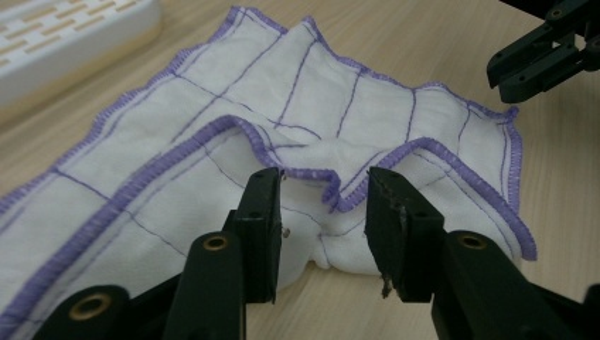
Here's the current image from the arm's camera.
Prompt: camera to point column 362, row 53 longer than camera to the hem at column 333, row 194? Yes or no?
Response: yes

